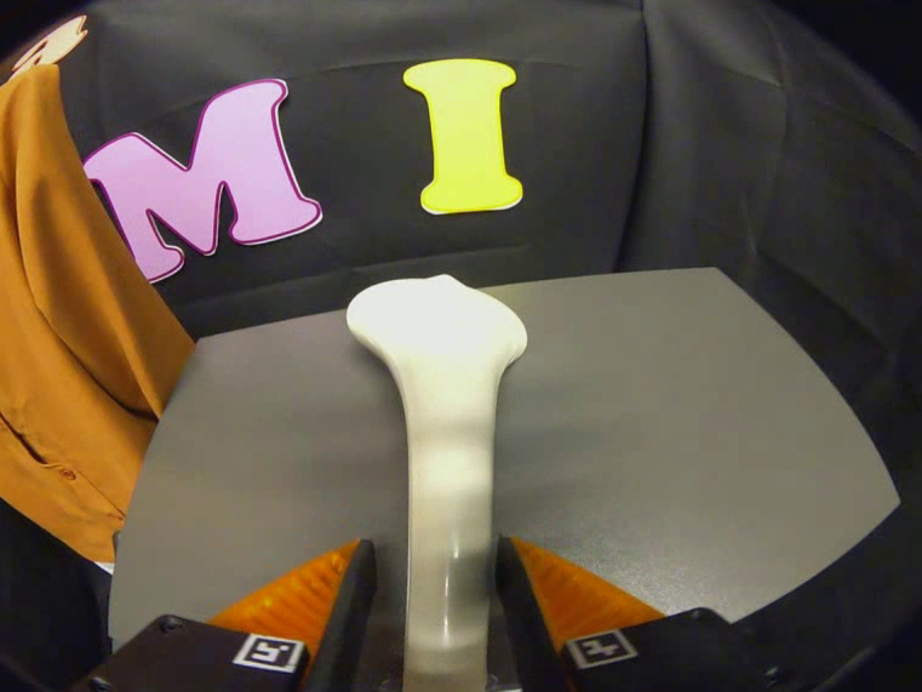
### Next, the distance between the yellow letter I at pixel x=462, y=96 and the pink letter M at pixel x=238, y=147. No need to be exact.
13 inches

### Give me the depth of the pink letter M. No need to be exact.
17 inches

